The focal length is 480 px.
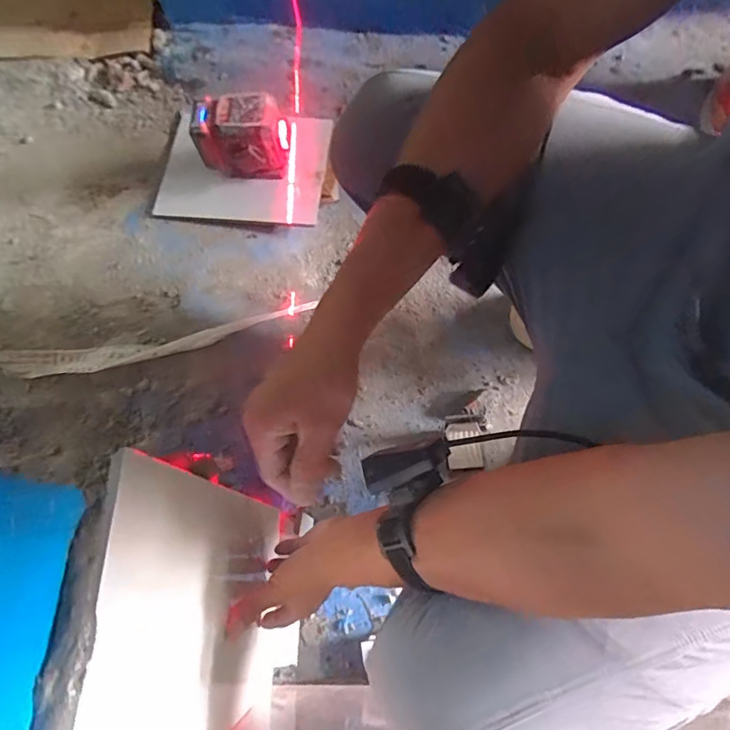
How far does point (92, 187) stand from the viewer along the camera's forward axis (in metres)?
0.835

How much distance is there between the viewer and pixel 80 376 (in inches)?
27.93

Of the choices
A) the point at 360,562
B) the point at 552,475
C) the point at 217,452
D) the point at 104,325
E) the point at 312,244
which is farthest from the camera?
the point at 312,244

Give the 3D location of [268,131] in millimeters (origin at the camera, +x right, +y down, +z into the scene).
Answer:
(-145, -350, 726)

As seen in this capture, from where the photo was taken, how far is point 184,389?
0.701 metres

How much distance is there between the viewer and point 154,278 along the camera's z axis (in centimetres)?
78.0

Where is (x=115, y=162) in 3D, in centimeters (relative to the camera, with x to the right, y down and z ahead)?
(-44.4, -36.1, 86.4)

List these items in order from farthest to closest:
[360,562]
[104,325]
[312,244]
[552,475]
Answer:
[312,244] → [104,325] → [360,562] → [552,475]

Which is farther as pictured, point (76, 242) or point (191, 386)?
point (76, 242)

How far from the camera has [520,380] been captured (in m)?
0.764

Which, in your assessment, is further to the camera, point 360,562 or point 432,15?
point 432,15

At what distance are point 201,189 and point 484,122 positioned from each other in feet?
2.063

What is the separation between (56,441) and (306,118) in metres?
0.665

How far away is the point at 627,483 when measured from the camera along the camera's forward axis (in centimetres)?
24.7

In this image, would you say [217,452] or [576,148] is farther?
[217,452]

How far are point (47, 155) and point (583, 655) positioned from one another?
1.049 metres

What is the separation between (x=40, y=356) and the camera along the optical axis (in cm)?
73.6

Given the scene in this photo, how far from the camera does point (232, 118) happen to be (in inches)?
28.61

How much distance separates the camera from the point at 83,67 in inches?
35.35

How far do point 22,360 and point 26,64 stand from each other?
571 millimetres

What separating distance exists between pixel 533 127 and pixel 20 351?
768 millimetres

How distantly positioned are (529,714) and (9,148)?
1096 millimetres

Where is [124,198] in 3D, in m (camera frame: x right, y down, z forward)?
(-0.413, -0.286, 0.833)
